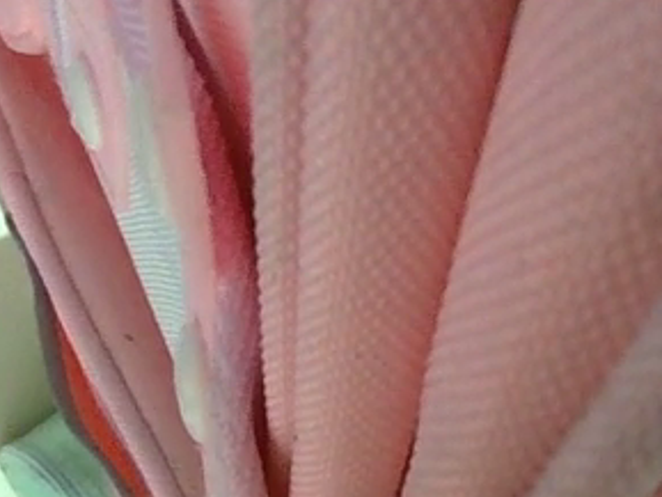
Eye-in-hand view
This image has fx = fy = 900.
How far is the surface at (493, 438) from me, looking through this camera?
0.06 m.
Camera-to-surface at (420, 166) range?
0.06 m.
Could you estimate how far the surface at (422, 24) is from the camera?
0.06 m.
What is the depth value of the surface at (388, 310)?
0.07 m.
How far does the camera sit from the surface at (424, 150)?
0.06 m.
